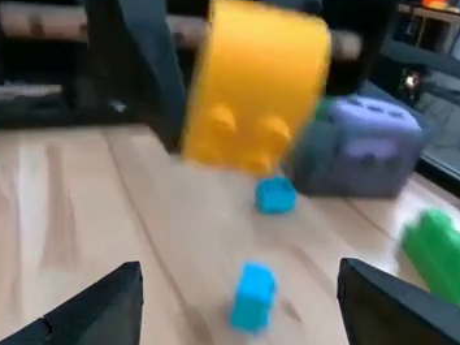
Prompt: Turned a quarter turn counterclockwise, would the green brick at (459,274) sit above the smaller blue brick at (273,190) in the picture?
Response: yes

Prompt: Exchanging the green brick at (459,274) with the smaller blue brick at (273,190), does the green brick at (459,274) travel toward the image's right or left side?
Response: left

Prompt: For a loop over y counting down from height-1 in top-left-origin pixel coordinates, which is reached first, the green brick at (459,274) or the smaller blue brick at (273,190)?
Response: the green brick

